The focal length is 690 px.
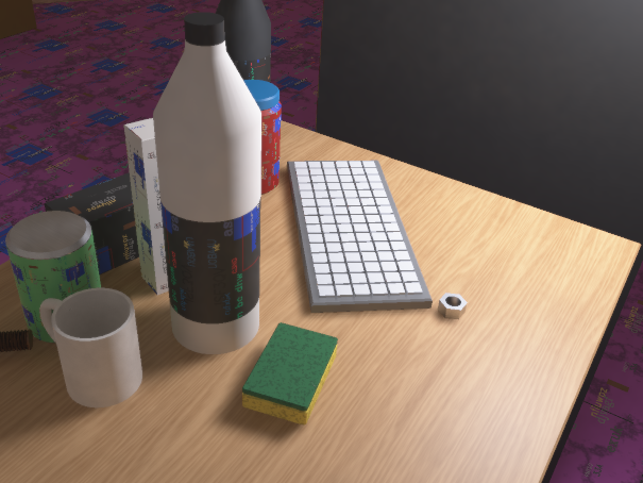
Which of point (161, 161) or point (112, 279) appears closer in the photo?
point (161, 161)

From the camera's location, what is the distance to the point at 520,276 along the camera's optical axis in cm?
80.1

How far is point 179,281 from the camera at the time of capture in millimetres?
628

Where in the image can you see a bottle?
(209, 193)

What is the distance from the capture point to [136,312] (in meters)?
0.712

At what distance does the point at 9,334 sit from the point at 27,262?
3.26 inches

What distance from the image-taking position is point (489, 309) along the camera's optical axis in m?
0.750

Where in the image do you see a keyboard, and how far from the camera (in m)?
(353,238), 0.812 m

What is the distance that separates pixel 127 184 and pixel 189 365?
0.236m

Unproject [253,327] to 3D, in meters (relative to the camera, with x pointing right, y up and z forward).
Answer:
(-0.067, -0.084, 0.683)

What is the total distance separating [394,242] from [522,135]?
0.403 meters

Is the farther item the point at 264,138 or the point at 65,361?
the point at 264,138

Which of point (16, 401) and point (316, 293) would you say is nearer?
point (16, 401)

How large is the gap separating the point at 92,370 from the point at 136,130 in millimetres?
221

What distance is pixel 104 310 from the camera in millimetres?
628

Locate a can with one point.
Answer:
(51, 262)

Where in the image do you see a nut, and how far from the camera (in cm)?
[455,307], 72.7 cm

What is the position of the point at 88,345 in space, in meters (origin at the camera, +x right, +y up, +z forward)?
(-0.190, -0.085, 0.566)

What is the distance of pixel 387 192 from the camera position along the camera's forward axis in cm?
90.7

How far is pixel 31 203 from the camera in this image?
226.5 centimetres

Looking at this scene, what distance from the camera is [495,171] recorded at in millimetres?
1150
